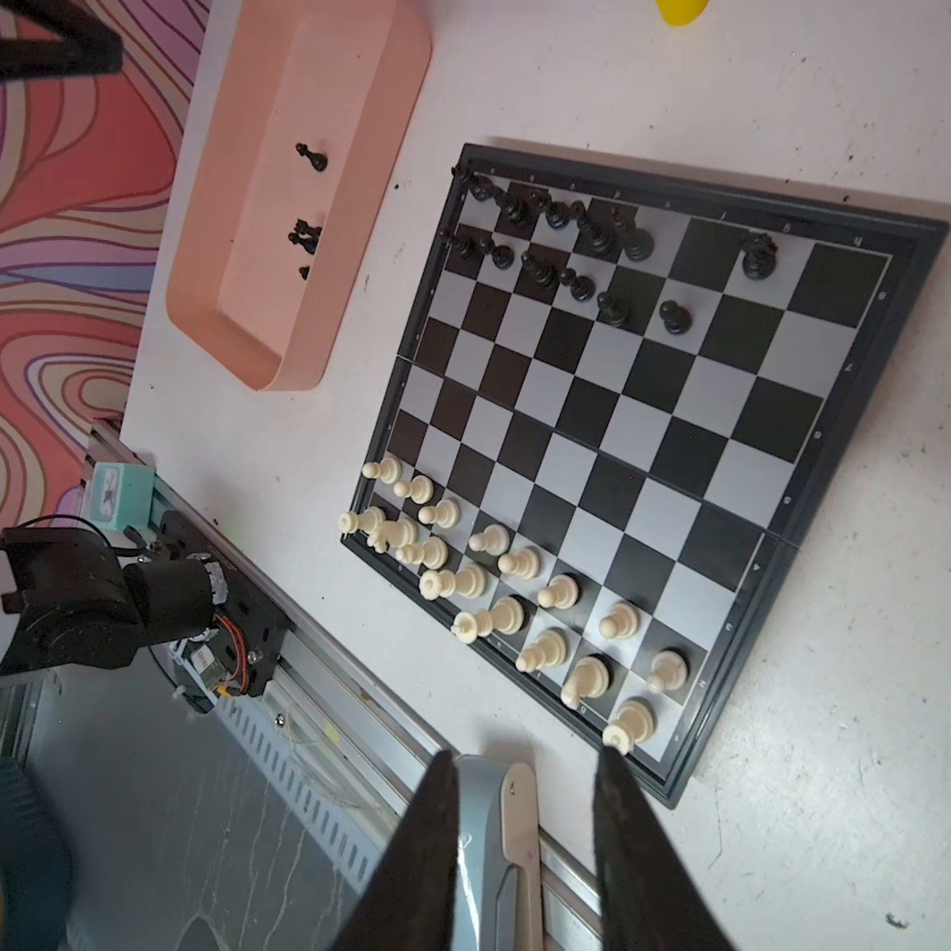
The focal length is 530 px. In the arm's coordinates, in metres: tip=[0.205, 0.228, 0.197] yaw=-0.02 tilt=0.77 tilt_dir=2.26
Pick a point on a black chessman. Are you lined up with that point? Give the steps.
Black chessman: pixel (761, 255)
Spot straight below the gripper: (714, 627)
Error right in the image ≈ 0.026 m
Error up in the image ≈ 0.148 m
Image right, in the arm's axes = (cos(yaw), sin(yaw)) = (cos(-0.02), sin(-0.02)) = (1.000, -0.020)
Image up, in the arm's axes = (-sin(yaw), cos(yaw)) = (0.020, 1.000)
Move = error right × image right + error up × image up = 0.026 × (1.000, -0.020) + 0.148 × (0.020, 1.000) = (0.029, 0.147) m
New position = tip + move = (0.205, 0.228) + (0.029, 0.147) = (0.234, 0.375) m
Distance to move = √(0.029² + 0.147²) = 0.150 m
Lined up (within 0.02 m)? 0.150 ≥ 0.02, so no
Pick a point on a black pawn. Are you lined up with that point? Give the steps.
Black pawn: pixel (676, 318)
Spot straight below the gripper: (714, 627)
Error right in the image ≈ -0.010 m
Error up in the image ≈ 0.129 m
Image right, in the arm's axes = (cos(yaw), sin(yaw)) = (cos(-0.02), sin(-0.02)) = (1.000, -0.020)
Image up, in the arm's axes = (-sin(yaw), cos(yaw)) = (0.020, 1.000)
Move = error right × image right + error up × image up = -0.010 × (1.000, -0.020) + 0.129 × (0.020, 1.000) = (-0.007, 0.129) m
New position = tip + move = (0.205, 0.228) + (-0.007, 0.129) = (0.198, 0.357) m
Distance to move = √((-0.007)² + 0.129²) = 0.129 m
Lined up (within 0.02 m)? 0.129 ≥ 0.02, so no
